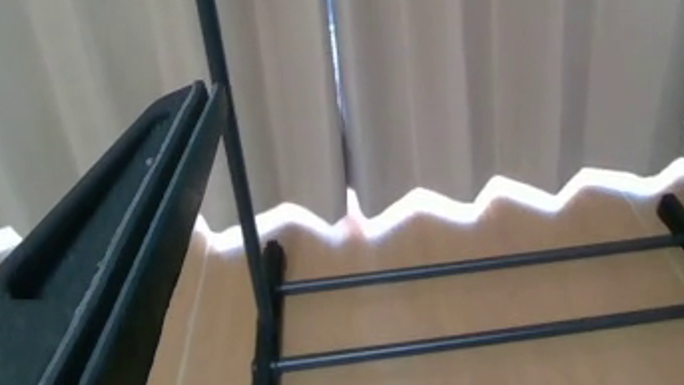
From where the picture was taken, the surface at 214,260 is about 1.243 metres away.
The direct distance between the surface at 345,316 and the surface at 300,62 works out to 0.422 metres.
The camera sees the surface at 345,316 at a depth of 1.094 metres.
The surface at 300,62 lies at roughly 1.092 metres from the camera.
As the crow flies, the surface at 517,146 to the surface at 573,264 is 0.245 metres.
